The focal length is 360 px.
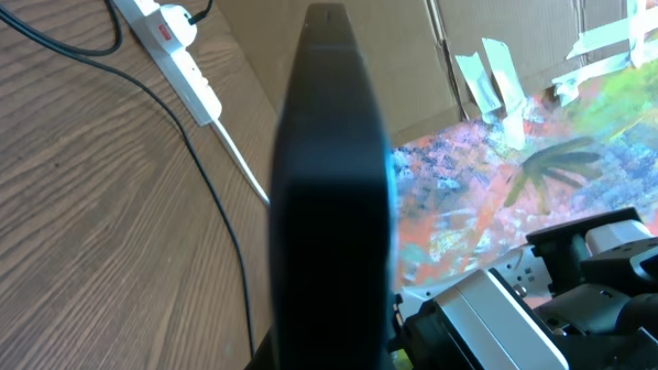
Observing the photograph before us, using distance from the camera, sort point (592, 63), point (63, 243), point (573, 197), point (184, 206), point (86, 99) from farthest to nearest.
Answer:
point (573, 197) > point (592, 63) > point (184, 206) > point (86, 99) > point (63, 243)

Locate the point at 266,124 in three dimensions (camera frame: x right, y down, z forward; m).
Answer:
(-0.140, -0.135, 0.806)

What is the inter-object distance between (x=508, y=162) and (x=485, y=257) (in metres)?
0.354

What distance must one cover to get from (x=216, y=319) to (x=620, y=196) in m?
1.269

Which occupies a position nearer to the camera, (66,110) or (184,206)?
(66,110)

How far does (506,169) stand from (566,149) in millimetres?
171

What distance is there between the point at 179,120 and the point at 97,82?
0.120 metres

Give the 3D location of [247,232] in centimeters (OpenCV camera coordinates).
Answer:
(-11.9, 6.9, 52.0)

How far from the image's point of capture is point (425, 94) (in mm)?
906

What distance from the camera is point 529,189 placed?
3.561ft

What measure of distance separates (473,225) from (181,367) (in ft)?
3.876

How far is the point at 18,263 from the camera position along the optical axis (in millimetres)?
221

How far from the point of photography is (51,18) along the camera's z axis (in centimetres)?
31.9

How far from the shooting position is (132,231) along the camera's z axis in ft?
1.044

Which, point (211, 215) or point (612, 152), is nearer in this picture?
point (211, 215)

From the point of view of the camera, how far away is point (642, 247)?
240 millimetres

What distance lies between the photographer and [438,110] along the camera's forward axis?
93.0cm

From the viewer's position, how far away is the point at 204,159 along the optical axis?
18.91 inches

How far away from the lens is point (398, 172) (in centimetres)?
101.3

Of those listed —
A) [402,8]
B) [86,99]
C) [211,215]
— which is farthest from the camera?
[402,8]

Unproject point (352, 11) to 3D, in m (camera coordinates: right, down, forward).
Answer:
(0.053, -0.391, 0.807)

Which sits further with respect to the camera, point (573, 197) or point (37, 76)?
point (573, 197)
